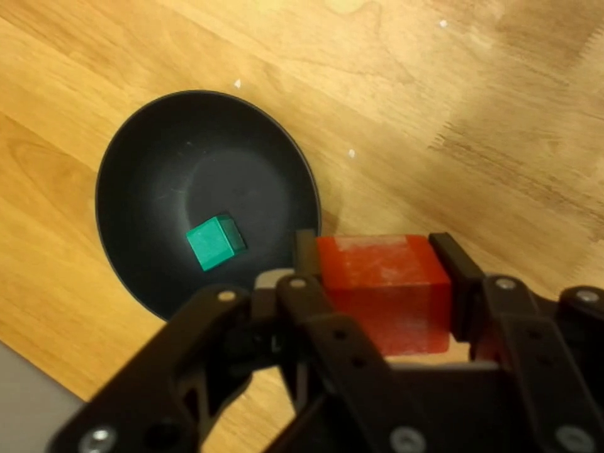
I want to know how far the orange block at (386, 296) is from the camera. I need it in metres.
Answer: Roughly 0.139 m from the viewpoint.
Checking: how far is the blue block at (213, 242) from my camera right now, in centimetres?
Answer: 36.4 cm, roughly.
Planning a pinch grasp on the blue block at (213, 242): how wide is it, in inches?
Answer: Something like 1.6 in.
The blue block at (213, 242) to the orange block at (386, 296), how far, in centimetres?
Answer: Around 24.3 cm, point to point.
